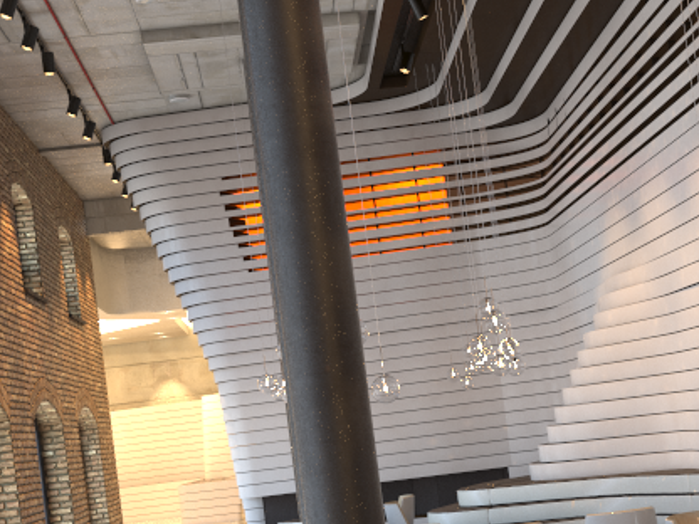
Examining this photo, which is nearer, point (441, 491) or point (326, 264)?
point (326, 264)

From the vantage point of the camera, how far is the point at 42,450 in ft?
66.6

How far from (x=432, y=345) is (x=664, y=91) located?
24.4 feet

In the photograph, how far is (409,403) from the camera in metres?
19.7

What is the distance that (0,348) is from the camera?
1650 centimetres

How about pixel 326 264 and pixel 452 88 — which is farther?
pixel 452 88

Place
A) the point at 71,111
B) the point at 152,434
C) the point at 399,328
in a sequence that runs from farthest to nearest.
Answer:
the point at 152,434 → the point at 399,328 → the point at 71,111

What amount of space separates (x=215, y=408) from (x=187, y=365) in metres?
5.65

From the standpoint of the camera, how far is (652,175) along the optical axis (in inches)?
532

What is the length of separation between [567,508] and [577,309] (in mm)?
4122

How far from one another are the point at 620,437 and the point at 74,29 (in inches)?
277

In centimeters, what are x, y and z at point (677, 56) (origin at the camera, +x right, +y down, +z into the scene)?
(285, -178, 1279)

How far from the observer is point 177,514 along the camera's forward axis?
37.4 metres

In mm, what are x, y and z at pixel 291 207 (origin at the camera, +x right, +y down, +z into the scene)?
(-269, -254, 7111)

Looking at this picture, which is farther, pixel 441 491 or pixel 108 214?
pixel 108 214

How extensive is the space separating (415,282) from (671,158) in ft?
23.7

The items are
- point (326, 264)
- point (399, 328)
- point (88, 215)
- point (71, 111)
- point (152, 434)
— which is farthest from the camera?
point (152, 434)

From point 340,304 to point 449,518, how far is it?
777 cm

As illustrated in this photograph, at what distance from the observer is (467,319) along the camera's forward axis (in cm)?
1953

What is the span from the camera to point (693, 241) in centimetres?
1252

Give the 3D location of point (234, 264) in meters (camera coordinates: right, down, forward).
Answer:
(-1.53, 0.05, 20.13)

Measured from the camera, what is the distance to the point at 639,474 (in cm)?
1336

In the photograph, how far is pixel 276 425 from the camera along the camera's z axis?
2007 centimetres
